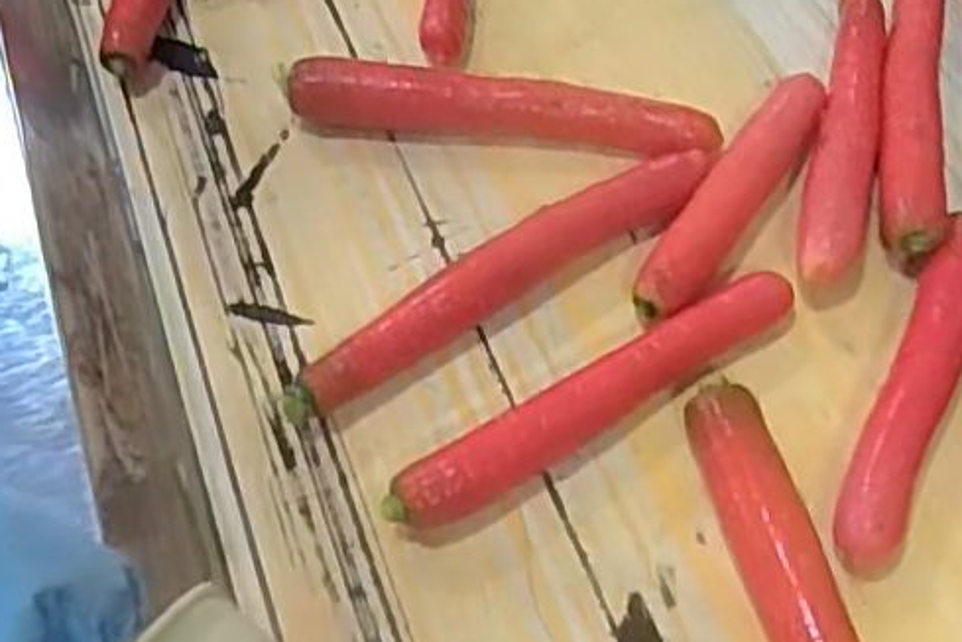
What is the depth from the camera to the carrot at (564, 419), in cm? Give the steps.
Opposite edges: (392, 521), (793, 292)
Real size across the line of sight ≈ 23.5 cm
Size in the image = sqrt((793 - 392)^2 + (521 - 292)^2) = 462 px
Focal length ≈ 1100 px
Distance = focal length * real size / size in the image = 1100 * 23.5 / 462 = 56.0 cm
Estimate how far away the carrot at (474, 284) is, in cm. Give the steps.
Opposite edges: (288, 398), (710, 157)
Real size across the line of sight ≈ 26.9 cm
Size in the image = sqrt((710 - 288)^2 + (398 - 157)^2) = 486 px
Distance = focal length * real size / size in the image = 1100 * 26.9 / 486 = 60.9 cm
